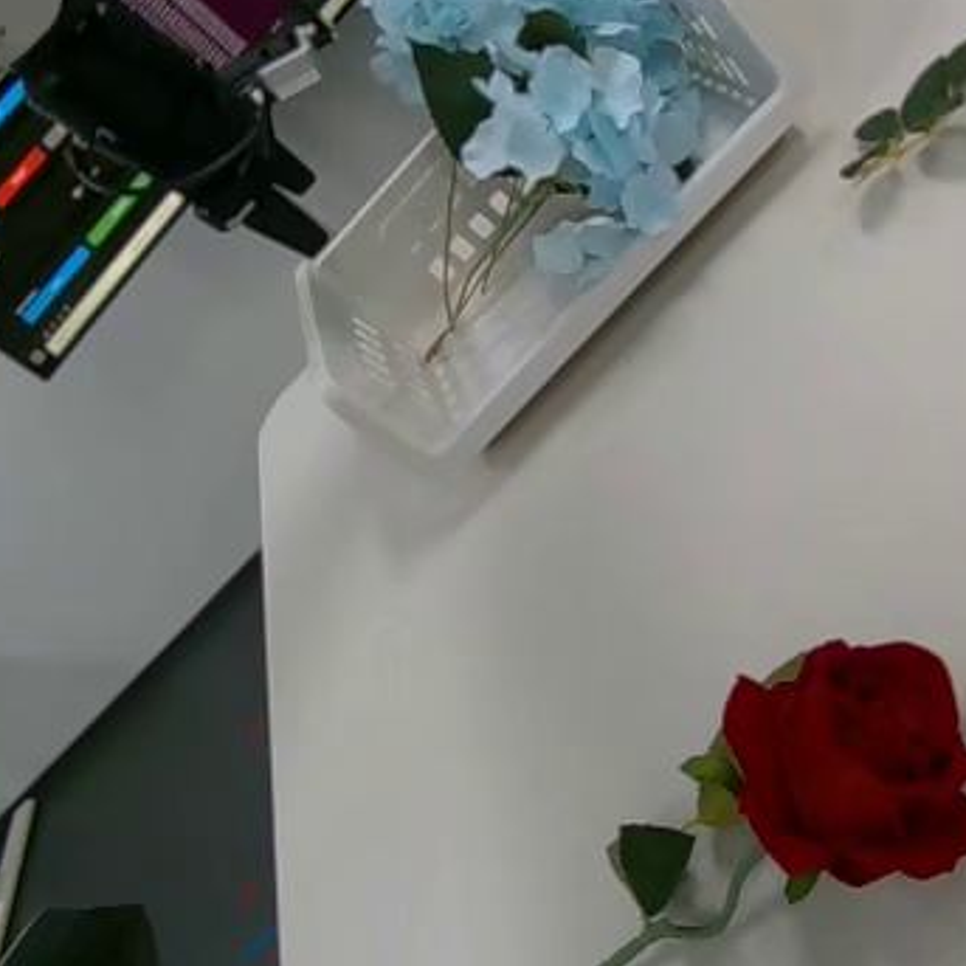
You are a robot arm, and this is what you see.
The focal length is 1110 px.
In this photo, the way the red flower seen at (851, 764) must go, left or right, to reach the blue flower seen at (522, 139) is left.
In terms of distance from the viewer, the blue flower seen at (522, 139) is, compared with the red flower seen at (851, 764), farther.
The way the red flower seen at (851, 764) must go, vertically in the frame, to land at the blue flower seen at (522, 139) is up.
